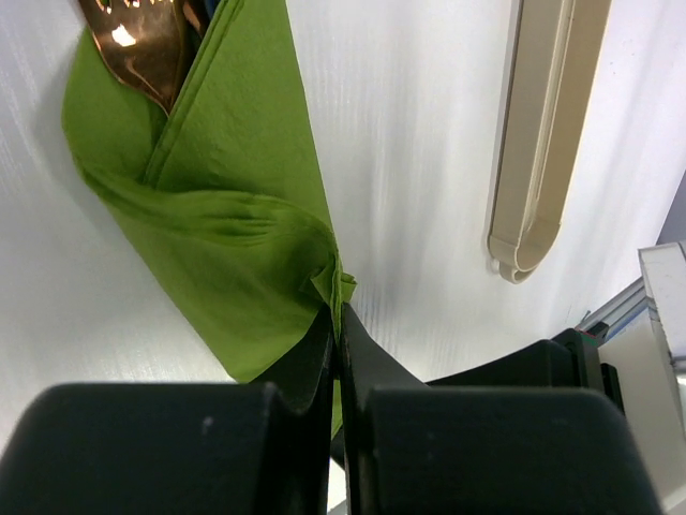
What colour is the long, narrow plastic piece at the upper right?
Beige

Depth estimate for the napkin @ <214, 215>, please. In mm, please. Number only.
136

Not the pixel distance, the real one: how far is the spot at pixel <456, 271> from the napkin @ <214, 215> (mm)? Number only.
162

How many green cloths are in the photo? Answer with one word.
One

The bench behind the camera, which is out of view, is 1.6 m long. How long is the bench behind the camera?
1.6 m

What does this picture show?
A dark gripper pinches a folded green cloth with shiny copper-coloured cutlery tucked into it, on a white surface beside a long beige plastic piece.

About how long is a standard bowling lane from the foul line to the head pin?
A standard bowling lane is about 18 metres (60 feet) from the foul line to the head pin.

